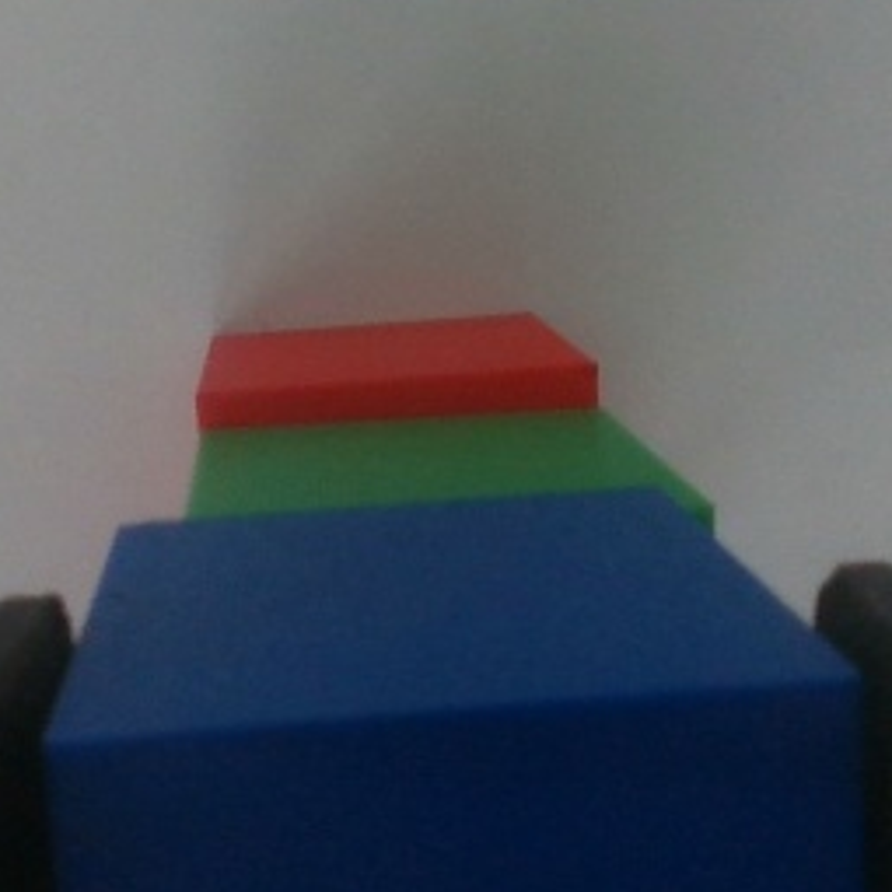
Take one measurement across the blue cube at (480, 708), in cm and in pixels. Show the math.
True span ~ 5.4 cm
Edge pixels: (57, 708), (858, 708)
Span in the image = 858 - 57 = 801 px
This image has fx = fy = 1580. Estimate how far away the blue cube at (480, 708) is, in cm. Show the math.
Depth = focal length * true span / span in the image = 1580 * 5.4 / 801 = 10.7 cm
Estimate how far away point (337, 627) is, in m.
0.122
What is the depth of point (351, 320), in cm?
24.4
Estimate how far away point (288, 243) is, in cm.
24.2
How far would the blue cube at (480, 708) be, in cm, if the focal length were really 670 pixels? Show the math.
Depth = focal length * true span / span in the image = 670 * 5.4 / 801 = 4.5 cm
